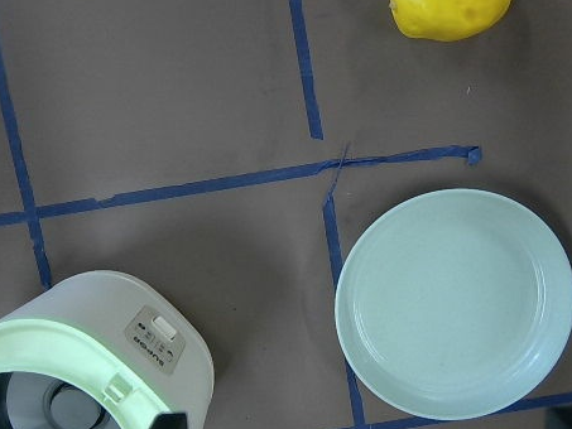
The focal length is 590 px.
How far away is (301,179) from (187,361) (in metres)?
0.171

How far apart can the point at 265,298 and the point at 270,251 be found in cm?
4.2

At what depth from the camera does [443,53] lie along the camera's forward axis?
0.471 m

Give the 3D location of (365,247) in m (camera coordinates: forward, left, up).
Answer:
(0.481, -0.066, -0.028)

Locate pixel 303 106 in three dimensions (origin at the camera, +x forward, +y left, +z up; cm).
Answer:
(48.2, -1.5, 8.9)

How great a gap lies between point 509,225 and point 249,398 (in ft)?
0.890

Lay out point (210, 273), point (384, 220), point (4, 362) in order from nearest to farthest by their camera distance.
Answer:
point (4, 362), point (384, 220), point (210, 273)

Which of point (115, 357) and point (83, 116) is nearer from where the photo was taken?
point (115, 357)

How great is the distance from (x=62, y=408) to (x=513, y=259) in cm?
38.1

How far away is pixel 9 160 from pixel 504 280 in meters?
0.426

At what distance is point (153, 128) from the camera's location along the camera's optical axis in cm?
48.9

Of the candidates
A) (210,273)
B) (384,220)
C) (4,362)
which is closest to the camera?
(4,362)

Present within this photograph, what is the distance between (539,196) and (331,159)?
0.591ft

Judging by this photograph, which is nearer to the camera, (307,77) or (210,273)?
(307,77)

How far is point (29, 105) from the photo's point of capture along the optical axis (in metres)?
0.488

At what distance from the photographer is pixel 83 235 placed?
50.6 cm

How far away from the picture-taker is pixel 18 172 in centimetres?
49.8

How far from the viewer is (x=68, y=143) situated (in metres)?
0.493

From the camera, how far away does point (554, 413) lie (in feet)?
0.452

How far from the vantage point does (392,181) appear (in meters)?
0.491

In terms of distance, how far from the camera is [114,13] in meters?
0.474

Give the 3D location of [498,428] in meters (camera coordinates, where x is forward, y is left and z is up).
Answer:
(0.524, -0.193, -0.195)

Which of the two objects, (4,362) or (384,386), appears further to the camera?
(384,386)
